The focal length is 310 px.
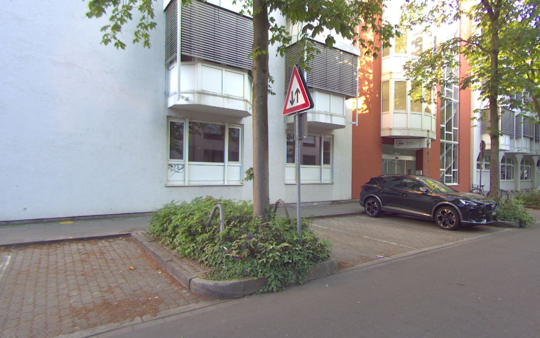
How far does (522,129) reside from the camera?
82.6 feet

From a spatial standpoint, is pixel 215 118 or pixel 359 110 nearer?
pixel 215 118

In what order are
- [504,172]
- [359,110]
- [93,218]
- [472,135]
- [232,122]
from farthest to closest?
1. [504,172]
2. [472,135]
3. [359,110]
4. [232,122]
5. [93,218]

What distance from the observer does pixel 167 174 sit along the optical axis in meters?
10.1

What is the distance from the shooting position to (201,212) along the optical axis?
5.82m

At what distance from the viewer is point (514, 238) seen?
7.25 m

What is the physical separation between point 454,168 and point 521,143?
9.08m

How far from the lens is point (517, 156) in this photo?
28070 mm

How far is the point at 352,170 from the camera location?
50.2 ft

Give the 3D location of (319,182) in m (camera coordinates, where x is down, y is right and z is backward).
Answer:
(0.58, 2.18, -13.66)

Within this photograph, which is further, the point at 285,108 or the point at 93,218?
the point at 93,218

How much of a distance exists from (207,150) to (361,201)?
22.7ft

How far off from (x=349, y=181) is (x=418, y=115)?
17.4 feet

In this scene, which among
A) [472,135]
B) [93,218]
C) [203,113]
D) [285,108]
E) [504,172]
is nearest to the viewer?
[285,108]

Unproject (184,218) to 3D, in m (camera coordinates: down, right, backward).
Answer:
(0.83, -1.50, -5.55)

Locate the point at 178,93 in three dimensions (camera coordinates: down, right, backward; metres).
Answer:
(-2.06, -2.59, -8.94)

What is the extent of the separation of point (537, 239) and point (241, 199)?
7116 millimetres

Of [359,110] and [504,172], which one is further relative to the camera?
[504,172]

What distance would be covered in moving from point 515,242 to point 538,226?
3415mm

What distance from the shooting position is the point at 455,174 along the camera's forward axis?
71.2 feet

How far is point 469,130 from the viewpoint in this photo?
884 inches

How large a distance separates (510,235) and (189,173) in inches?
372

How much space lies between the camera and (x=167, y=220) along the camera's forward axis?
6.08 metres
